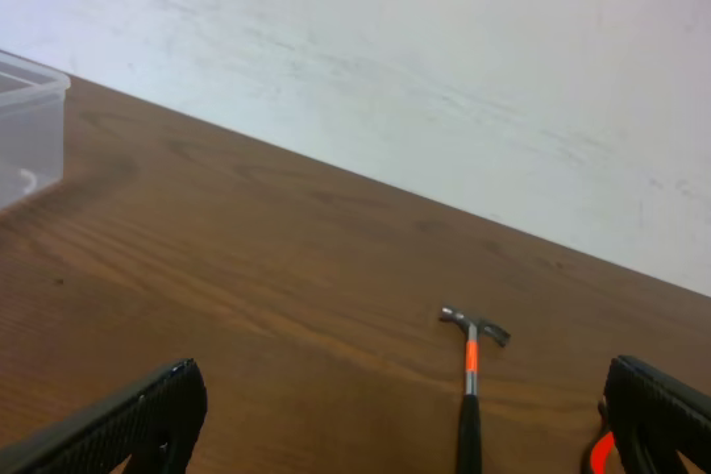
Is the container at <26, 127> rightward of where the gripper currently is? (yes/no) no
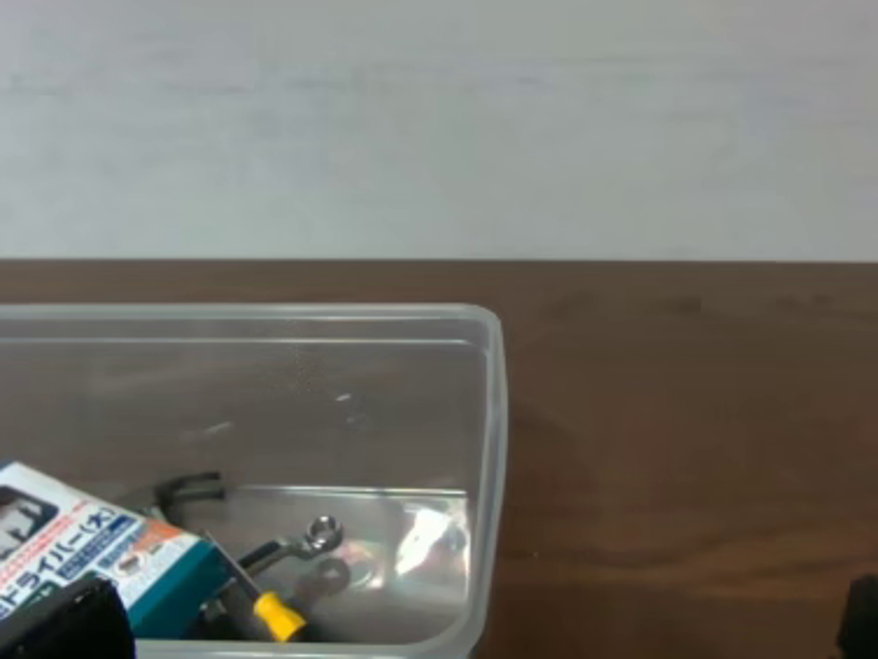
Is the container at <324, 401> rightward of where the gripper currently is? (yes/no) no
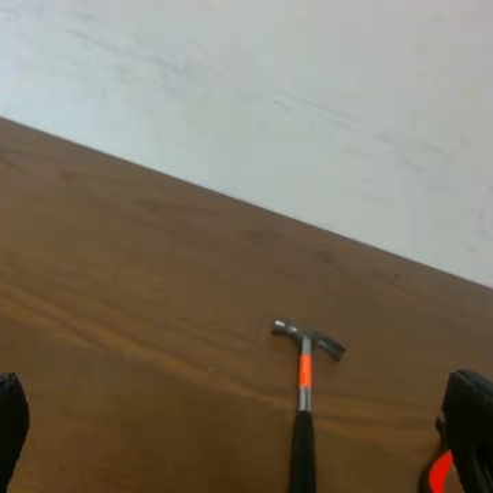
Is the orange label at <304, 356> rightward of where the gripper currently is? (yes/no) yes
